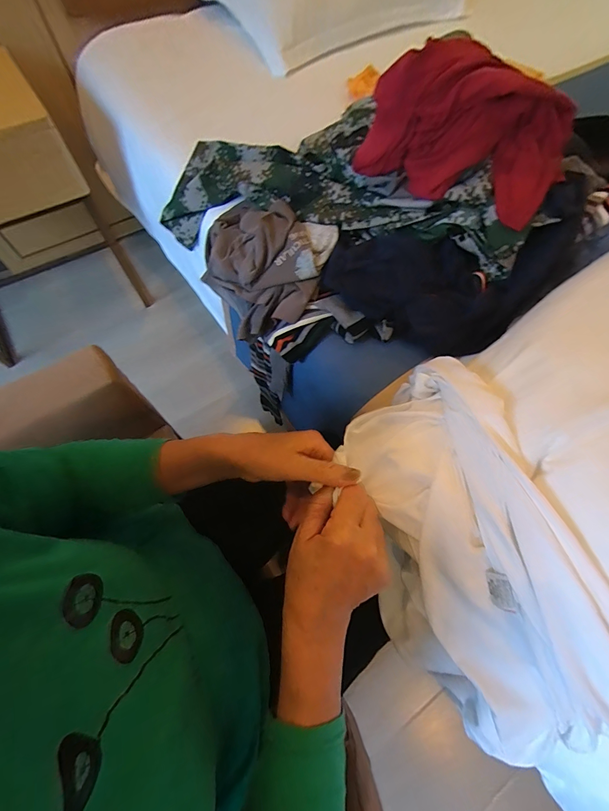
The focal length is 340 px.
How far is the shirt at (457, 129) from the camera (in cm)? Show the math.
Edge pixels: (374, 93), (563, 156)
True size ≈ 27.4 cm
Size in the image = √((563 − 374)² + (156 − 93)²) = 199 px
Distance from the camera = focal length × true size ÷ size in the image = 340 × 27.4 ÷ 199 = 46.8 cm
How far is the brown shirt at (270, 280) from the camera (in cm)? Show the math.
Edge pixels: (251, 205), (251, 343)
True size ≈ 25.6 cm
Size in the image = 343 − 205 = 138 px
Distance from the camera = focal length × true size ÷ size in the image = 340 × 25.6 ÷ 138 = 63.1 cm
